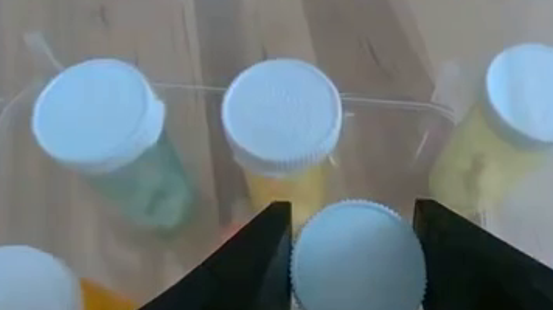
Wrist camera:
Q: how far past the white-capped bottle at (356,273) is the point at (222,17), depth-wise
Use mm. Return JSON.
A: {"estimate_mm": 113}
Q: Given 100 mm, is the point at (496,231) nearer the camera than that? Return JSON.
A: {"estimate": false}
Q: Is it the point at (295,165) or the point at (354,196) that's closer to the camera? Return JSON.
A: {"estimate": "point at (295,165)"}
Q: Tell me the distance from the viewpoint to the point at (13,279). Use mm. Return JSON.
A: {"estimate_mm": 98}
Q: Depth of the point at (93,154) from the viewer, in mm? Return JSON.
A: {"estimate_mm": 108}
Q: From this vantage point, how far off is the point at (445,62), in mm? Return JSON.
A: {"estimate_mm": 187}
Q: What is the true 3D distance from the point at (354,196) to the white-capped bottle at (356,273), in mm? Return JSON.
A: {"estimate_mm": 79}
